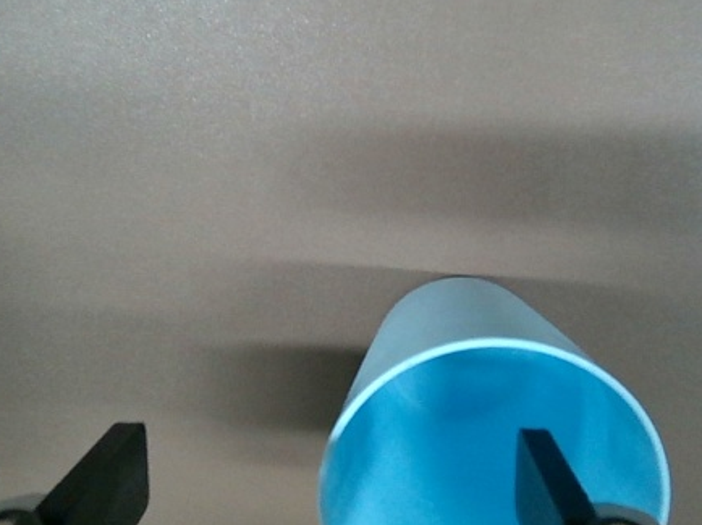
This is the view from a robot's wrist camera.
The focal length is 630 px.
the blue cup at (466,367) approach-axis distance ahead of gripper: 0.053 meters
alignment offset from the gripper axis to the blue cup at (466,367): 0.043 meters to the right and 0.008 meters up
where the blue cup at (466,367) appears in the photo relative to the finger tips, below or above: above
